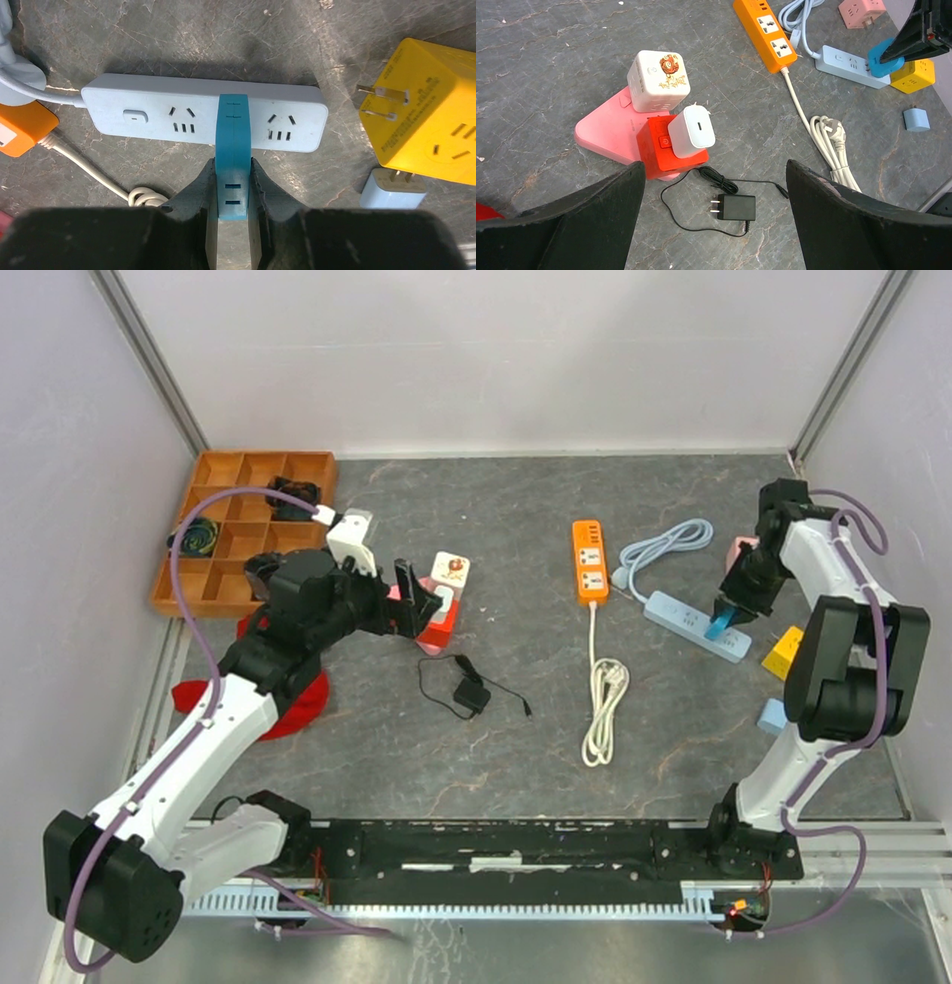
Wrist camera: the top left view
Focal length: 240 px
Question: How long is it, the flat blue plastic plug seen at (232, 134)? No need to be exact. Spell it out.
Answer: seven centimetres

Question: the pale-blue power strip seen at (151, 115) or the flat blue plastic plug seen at (232, 134) nearer to camera
Answer: the flat blue plastic plug

Question: check: width of the flat blue plastic plug seen at (232, 134) < 3 centimetres? Write 1 for yes and 0 for no.
Answer: 1

